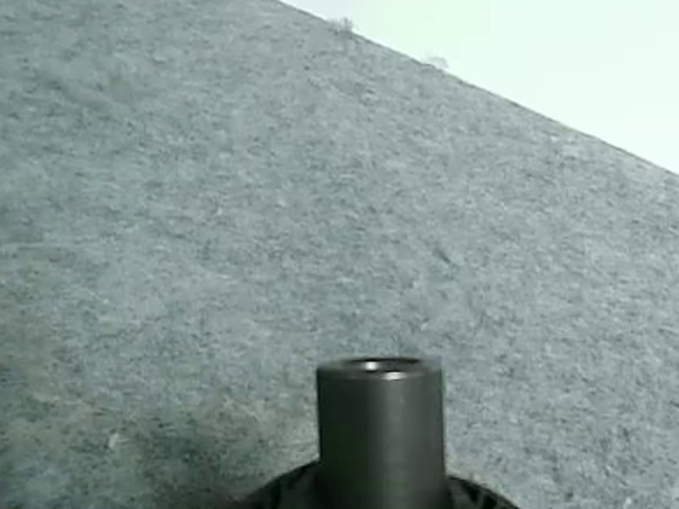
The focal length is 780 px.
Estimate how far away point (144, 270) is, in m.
0.276
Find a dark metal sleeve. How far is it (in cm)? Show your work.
Position in the image: (381, 480)
Opposite edges: (320, 491), (448, 482)
Size in the image = sqrt((448 - 320)^2 + (491 - 482)^2) = 128 px
Actual size: about 1.9 cm
Depth = focal length * actual size / size in the image = 780 * 1.9 / 128 = 11.6 cm
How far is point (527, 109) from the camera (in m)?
0.439
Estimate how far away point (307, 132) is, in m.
0.368
